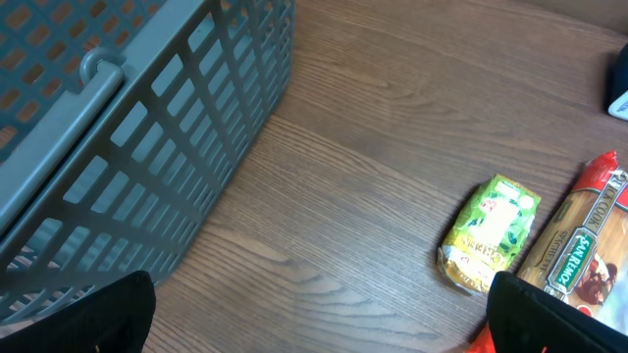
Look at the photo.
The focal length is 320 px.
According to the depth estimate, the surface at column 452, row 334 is 13.7 inches from the camera.
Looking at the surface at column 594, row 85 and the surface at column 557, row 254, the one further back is the surface at column 594, row 85.
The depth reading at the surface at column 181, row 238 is 13.2 inches.
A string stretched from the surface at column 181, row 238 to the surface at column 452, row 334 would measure 12.3 inches.
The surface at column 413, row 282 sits 14.4 inches from the camera.
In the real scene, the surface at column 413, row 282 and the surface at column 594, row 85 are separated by 15.9 inches, point to point.
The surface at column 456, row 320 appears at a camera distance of 13.9 inches.
